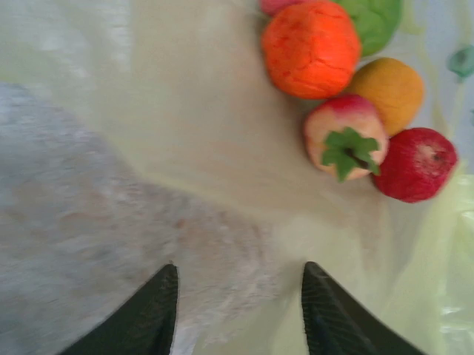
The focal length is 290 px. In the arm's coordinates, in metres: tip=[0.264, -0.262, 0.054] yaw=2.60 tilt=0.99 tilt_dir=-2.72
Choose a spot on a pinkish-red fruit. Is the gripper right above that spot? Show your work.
Pinkish-red fruit: at (417, 166)
Spot straight below the gripper: (169, 274)
Gap right in the image: about 0.196 m
Gap up in the image: about 0.080 m
Image right, in the arm's axes = (cos(yaw), sin(yaw)) = (cos(2.60), sin(2.60)) = (-0.857, 0.516)
Image up, in the arm's axes = (-sin(yaw), cos(yaw)) = (-0.516, -0.857)
Move = gap right * image right + gap up * image up = 0.196 * (-0.857, 0.516) + 0.080 * (-0.516, -0.857) = (-0.209, 0.033) m
New position = tip + move = (0.264, -0.262) + (-0.209, 0.033) = (0.055, -0.229) m
Length of the move = sqrt((-0.209)^2 + 0.033^2) = 0.212 m
Lined up (within 0.02 m)? 0.212 >= 0.02, so no
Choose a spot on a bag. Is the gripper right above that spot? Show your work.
Bag: at (165, 77)
Spot straight below the gripper: (169, 274)
Gap right in the image: about -0.010 m
Gap up in the image: about 0.099 m
Image right, in the arm's axes = (cos(yaw), sin(yaw)) = (cos(2.60), sin(2.60)) = (-0.857, 0.516)
Image up, in the arm's axes = (-sin(yaw), cos(yaw)) = (-0.516, -0.857)
Move = gap right * image right + gap up * image up = -0.010 * (-0.857, 0.516) + 0.099 * (-0.516, -0.857) = (-0.043, -0.090) m
New position = tip + move = (0.264, -0.262) + (-0.043, -0.090) = (0.221, -0.352) m
Length of the move = sqrt((-0.043)^2 + (-0.090)^2) = 0.100 m
Lined up (within 0.02 m)? 0.100 >= 0.02, so no
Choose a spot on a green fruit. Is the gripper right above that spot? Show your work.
Green fruit: at (375, 18)
Spot straight below the gripper: (169, 274)
Gap right in the image: about 0.124 m
Gap up in the image: about 0.177 m
Image right, in the arm's axes = (cos(yaw), sin(yaw)) = (cos(2.60), sin(2.60)) = (-0.857, 0.516)
Image up, in the arm's axes = (-sin(yaw), cos(yaw)) = (-0.516, -0.857)
Move = gap right * image right + gap up * image up = 0.124 * (-0.857, 0.516) + 0.177 * (-0.516, -0.857) = (-0.198, -0.088) m
New position = tip + move = (0.264, -0.262) + (-0.198, -0.088) = (0.066, -0.350) m
Length of the move = sqrt((-0.198)^2 + (-0.088)^2) = 0.217 m
Lined up (within 0.02 m)? 0.217 >= 0.02, so no
